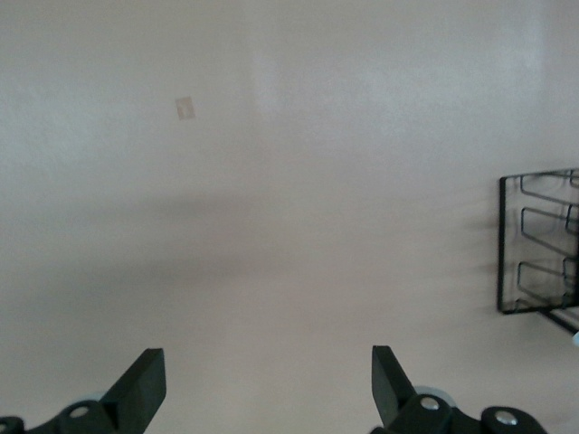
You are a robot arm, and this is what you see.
1. I'd like the distance from the camera to the surface at <498, 403>. A rough figure will do. Answer in a sentence.
From the lens, the surface at <498, 403> is about 617 mm away.
2. Which one is closer to the lens, the surface at <400, 50> or the surface at <479, 392>, in this image? Answer in a sentence.
In this photo, of the surface at <400, 50> and the surface at <479, 392>, the one closer to the camera is the surface at <400, 50>.
3. Depth estimate for the surface at <326, 109>, please. A rough figure will do. Answer in a sentence.
From the lens, the surface at <326, 109> is about 503 mm away.
4. Farther one, the surface at <130, 359> or the surface at <272, 74>? Answer in a sentence.
Comparing the surface at <272, 74> and the surface at <130, 359>, the more distant object is the surface at <130, 359>.
